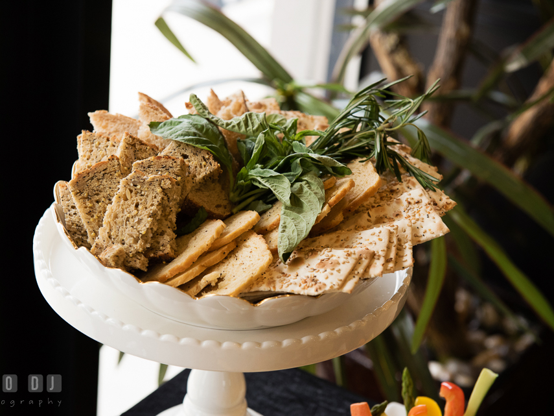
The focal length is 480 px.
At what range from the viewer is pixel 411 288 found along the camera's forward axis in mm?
1429

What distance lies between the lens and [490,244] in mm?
978

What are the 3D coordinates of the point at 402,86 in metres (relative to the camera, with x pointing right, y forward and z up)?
(0.38, 1.46, 0.37)

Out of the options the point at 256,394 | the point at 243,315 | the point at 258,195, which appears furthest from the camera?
the point at 256,394

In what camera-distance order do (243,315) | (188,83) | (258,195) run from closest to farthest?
(243,315), (258,195), (188,83)

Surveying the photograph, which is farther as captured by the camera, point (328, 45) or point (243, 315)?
point (328, 45)

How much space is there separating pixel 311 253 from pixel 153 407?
491 millimetres

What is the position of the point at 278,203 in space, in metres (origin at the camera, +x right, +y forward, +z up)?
(0.00, 0.52, 0.00)

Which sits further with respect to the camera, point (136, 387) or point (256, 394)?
point (136, 387)

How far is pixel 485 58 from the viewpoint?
1.51 m

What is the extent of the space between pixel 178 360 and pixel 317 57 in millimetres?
1874

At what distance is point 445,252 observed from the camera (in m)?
0.91

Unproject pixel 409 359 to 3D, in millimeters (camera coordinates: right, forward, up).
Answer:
(281, 1024, -319)

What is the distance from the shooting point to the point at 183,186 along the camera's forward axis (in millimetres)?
485

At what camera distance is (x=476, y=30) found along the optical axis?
1724mm

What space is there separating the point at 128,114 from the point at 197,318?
1.01m

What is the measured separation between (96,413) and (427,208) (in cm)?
103

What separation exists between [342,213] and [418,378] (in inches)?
25.7

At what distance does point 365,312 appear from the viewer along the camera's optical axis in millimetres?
498

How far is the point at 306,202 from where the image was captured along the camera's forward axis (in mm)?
455

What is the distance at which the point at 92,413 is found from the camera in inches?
44.8

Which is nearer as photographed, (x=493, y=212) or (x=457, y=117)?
(x=493, y=212)

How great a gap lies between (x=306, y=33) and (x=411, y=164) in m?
1.61
